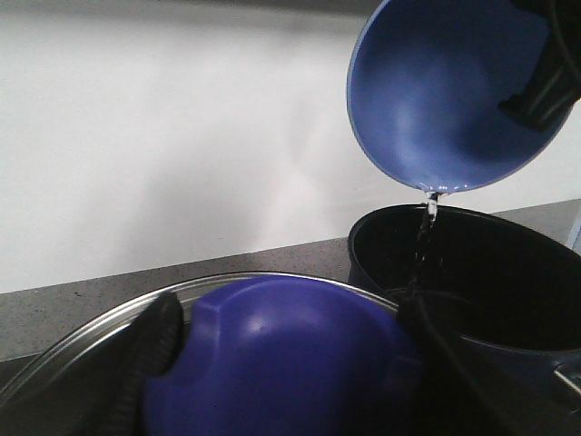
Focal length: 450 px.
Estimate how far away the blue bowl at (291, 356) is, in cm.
8.9
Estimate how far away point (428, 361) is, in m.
0.085
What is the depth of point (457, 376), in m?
0.074
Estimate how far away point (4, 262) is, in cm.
42.9
